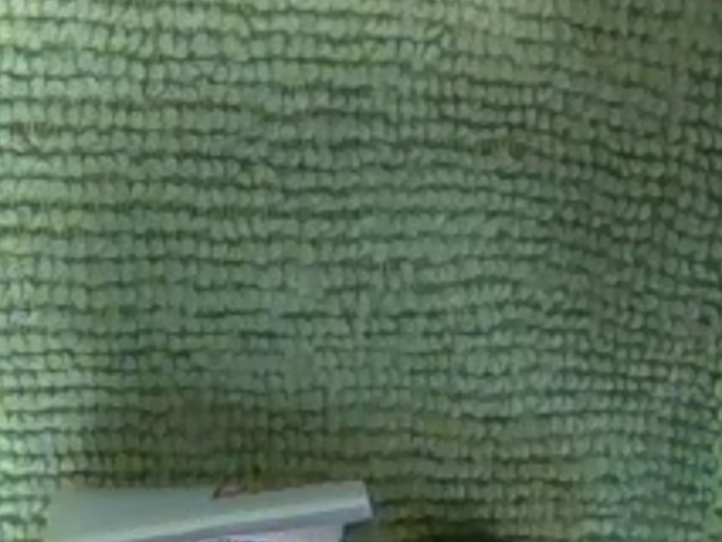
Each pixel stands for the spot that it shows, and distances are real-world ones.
- Work out how far the spot at pixel [361, 343] is from the spot at pixel [140, 15]. A rough figure will do.
- 3 cm
- What depth does the camera see the spot at pixel [299, 269] at?
(A) 8 cm
(B) 2 cm
(C) 4 cm
- A
- How much distance lies between the spot at pixel [347, 103] and the spot at pixel [161, 418], point to point? A rough figure will do.
- 3 cm
- What's the depth of the spot at pixel [347, 103] in this frame?
(A) 17 cm
(B) 8 cm
(C) 36 cm
- B
- how far between the spot at pixel [86, 513] and the spot at pixel [510, 177]
(A) 7 cm
(B) 22 cm
(C) 13 cm
(D) 4 cm
- D
- is the spot at pixel [161, 418] closer than 10 cm to the camera
(A) Yes
(B) No
- A
